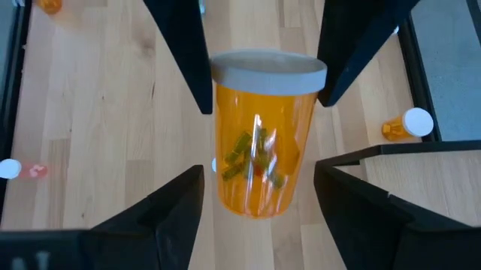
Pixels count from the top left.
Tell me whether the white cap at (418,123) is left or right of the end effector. right
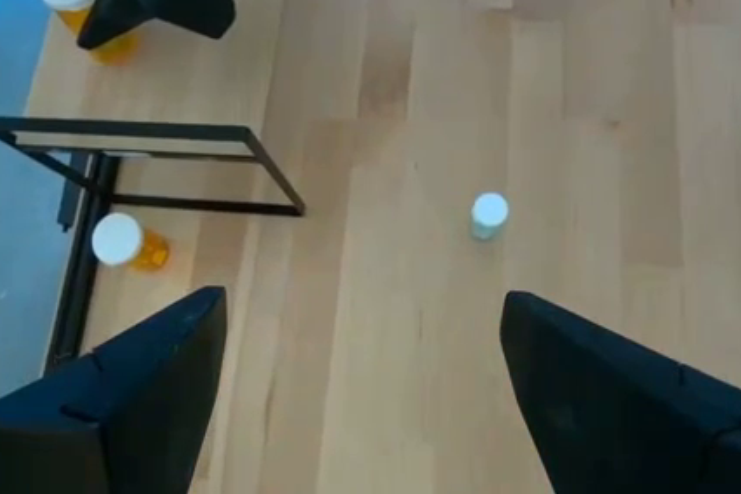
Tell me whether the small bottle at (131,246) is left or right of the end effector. left
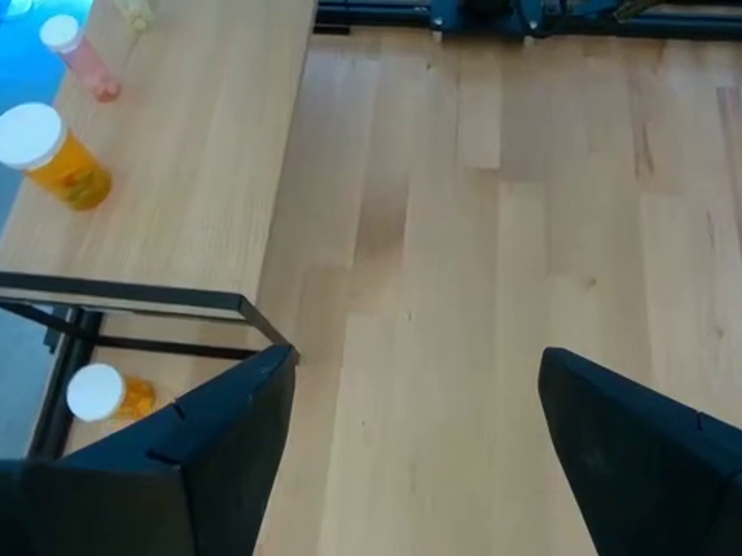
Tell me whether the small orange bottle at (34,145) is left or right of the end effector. left
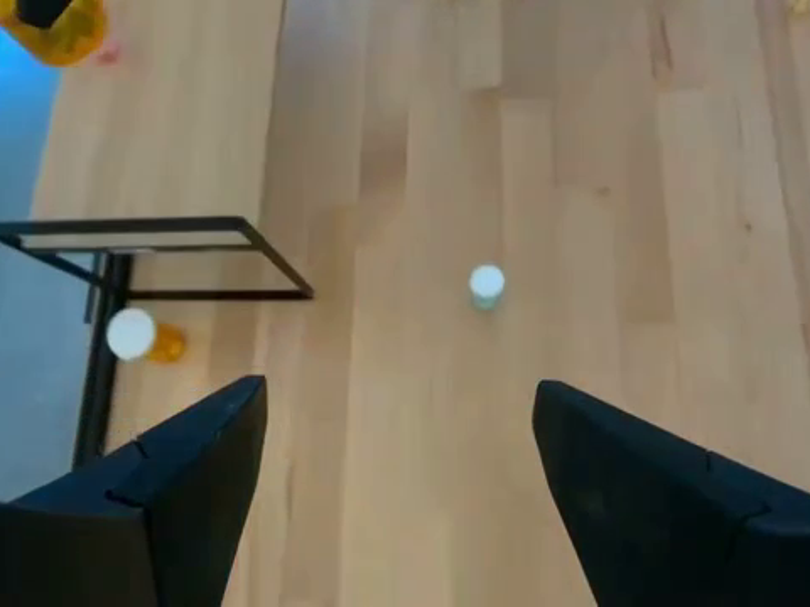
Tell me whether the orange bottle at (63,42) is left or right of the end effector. left
